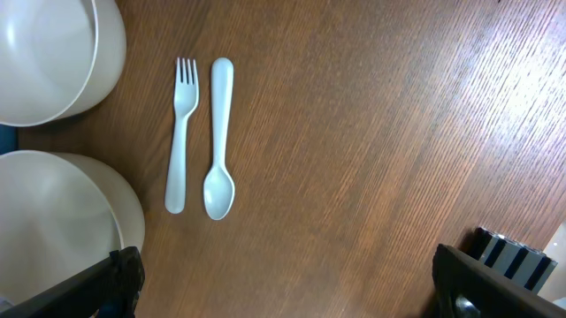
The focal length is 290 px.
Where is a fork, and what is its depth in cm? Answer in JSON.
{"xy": [186, 101], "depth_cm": 29.0}
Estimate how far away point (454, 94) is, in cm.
26.0
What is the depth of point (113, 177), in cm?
28.4
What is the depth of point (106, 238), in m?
0.331
